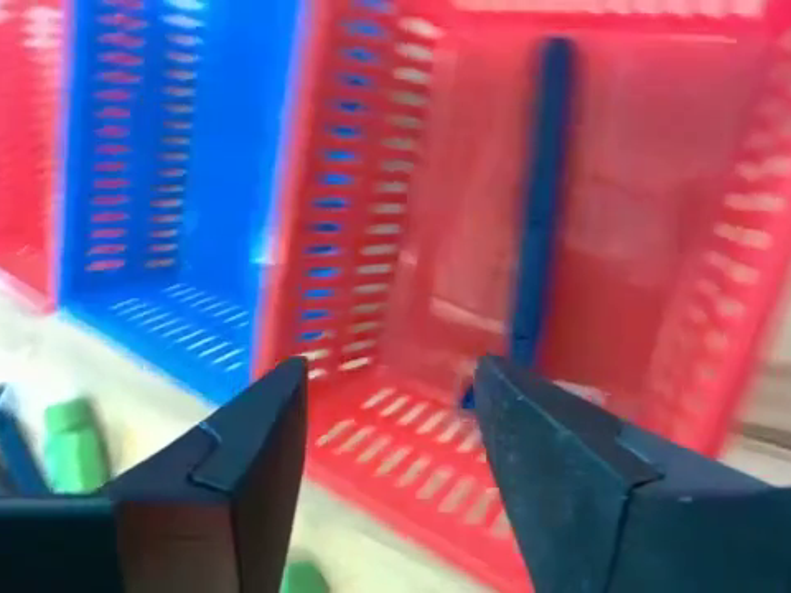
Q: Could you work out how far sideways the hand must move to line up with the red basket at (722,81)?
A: 8 centimeters right
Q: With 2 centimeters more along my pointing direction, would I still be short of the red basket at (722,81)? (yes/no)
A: yes
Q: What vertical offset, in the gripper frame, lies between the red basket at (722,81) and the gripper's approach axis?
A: 6 centimeters up
